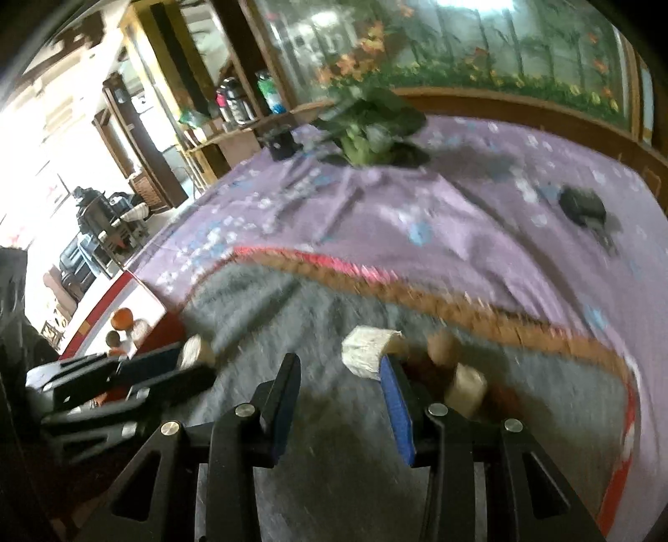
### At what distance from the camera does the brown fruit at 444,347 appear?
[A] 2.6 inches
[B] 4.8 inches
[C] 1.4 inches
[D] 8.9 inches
B

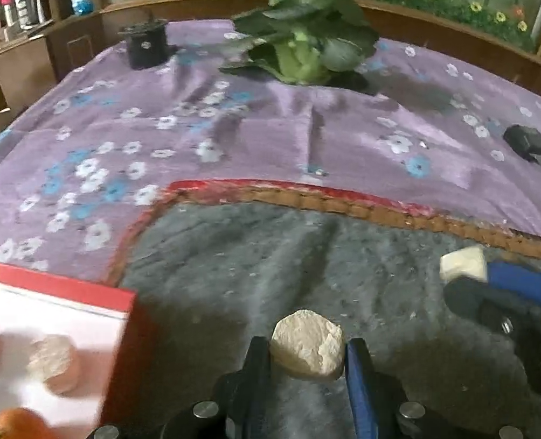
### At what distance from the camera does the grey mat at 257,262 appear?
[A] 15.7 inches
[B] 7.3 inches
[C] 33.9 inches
B

